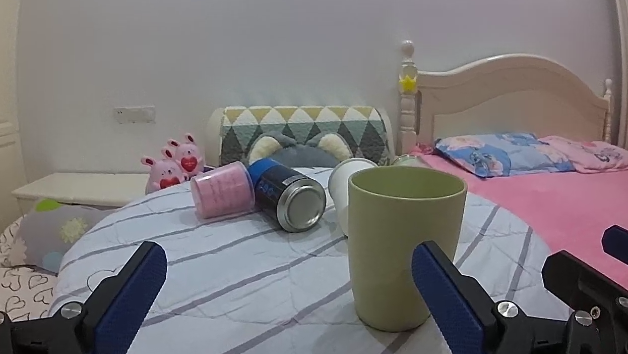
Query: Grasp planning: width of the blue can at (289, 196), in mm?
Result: 58 mm
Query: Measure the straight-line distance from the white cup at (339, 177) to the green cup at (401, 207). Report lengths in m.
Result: 0.206 m
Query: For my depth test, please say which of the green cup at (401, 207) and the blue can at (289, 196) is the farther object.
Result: the blue can
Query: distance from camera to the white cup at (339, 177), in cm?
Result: 36.2 cm
